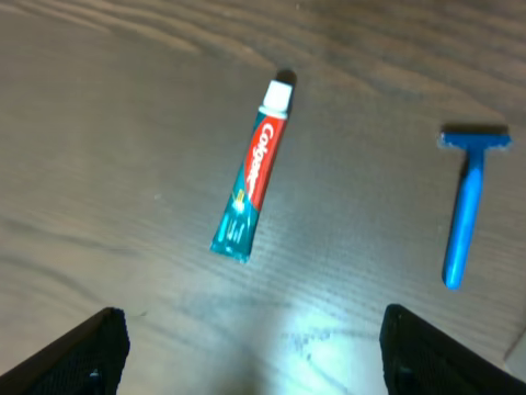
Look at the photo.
Question: sideways offset the blue razor @ (x=475, y=143) vs gripper
Answer: Right: 15cm

Question: Straight-line distance, gripper fingertips to the Colgate toothpaste tube @ (x=233, y=237)?
Answer: ~19cm

Question: What's the depth to the blue razor @ (x=475, y=143)?
Answer: ~24cm

